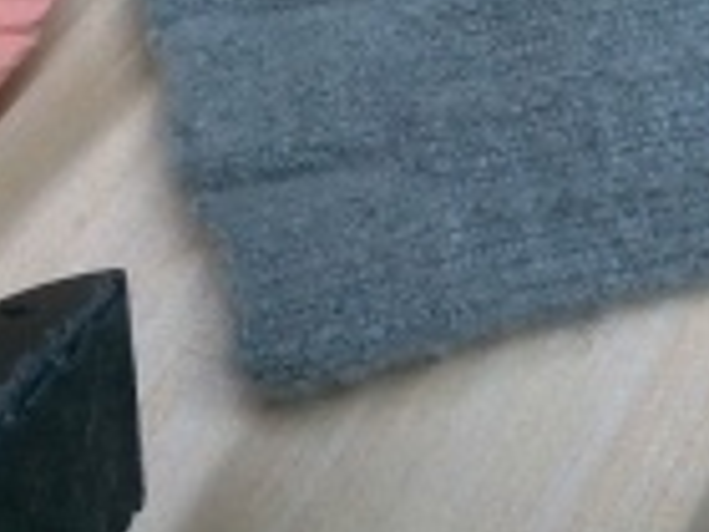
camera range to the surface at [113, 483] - 3.5 inches
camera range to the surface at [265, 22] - 5.2 inches
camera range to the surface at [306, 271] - 4.8 inches
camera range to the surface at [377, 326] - 4.7 inches
